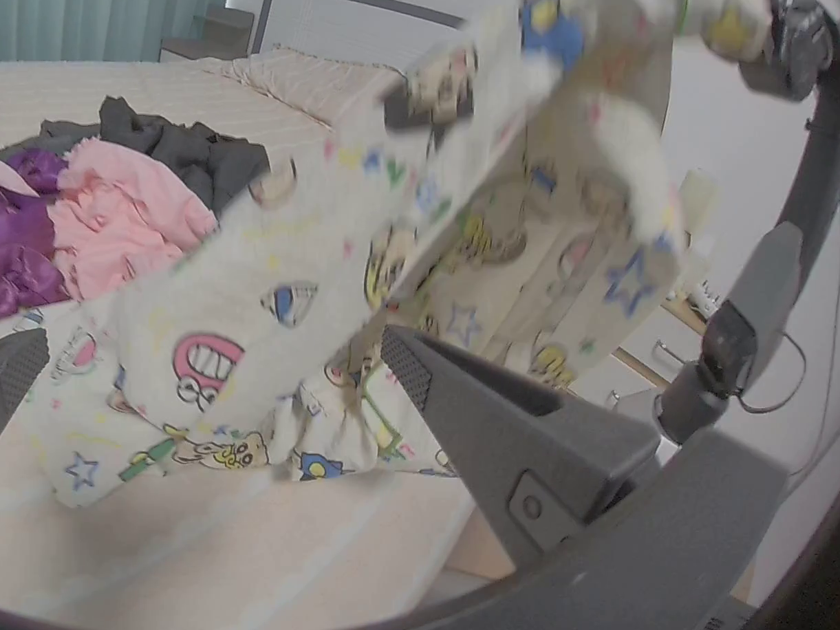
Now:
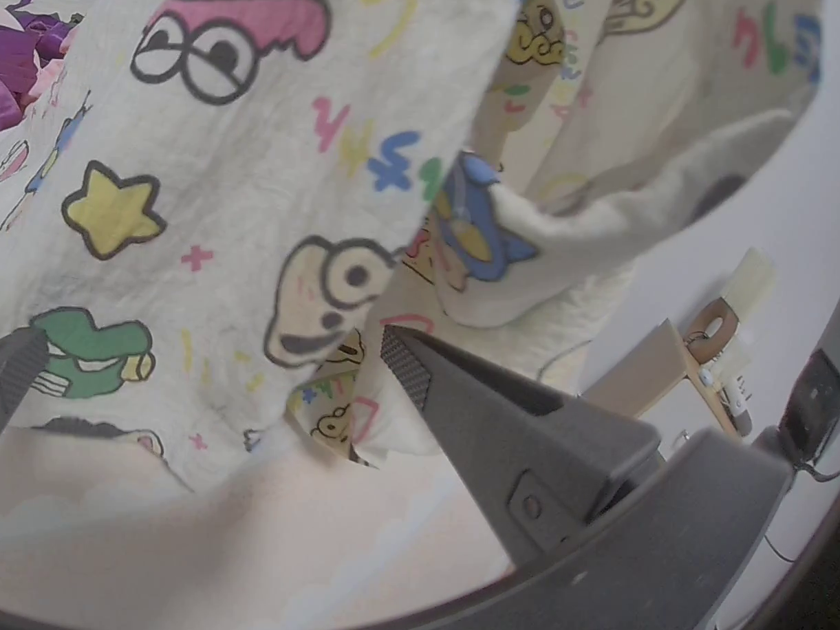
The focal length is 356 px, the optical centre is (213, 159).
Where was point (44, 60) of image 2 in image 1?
[52, 205]
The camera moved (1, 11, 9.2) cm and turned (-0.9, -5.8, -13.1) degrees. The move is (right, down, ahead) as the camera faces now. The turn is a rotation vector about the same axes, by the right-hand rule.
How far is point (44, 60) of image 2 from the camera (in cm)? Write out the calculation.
In image 1: (52, 205)
Lens distortion: too large to triangulate
Estimated depth ≈ 37.4 cm
